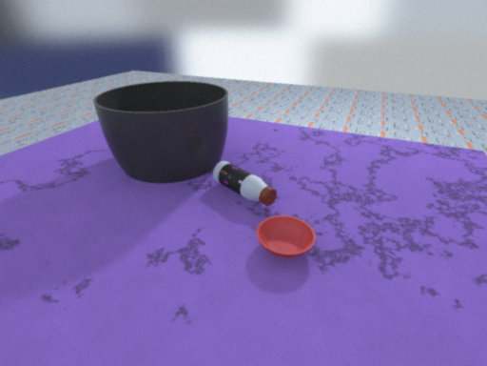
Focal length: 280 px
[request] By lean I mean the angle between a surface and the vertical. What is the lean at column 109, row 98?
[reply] 1 deg.
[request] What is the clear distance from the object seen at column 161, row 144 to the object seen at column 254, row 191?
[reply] 32 millimeters.
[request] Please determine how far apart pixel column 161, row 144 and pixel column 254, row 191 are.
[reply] 178 millimeters.
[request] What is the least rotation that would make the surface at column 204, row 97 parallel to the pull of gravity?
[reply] 2 deg.
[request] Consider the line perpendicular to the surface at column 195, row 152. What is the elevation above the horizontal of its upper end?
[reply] 9 deg.
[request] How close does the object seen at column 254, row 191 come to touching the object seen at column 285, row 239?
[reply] 43 millimeters.
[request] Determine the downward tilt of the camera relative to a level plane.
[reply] 31 deg.
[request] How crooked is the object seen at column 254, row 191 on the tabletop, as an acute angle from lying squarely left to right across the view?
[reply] 46 deg.
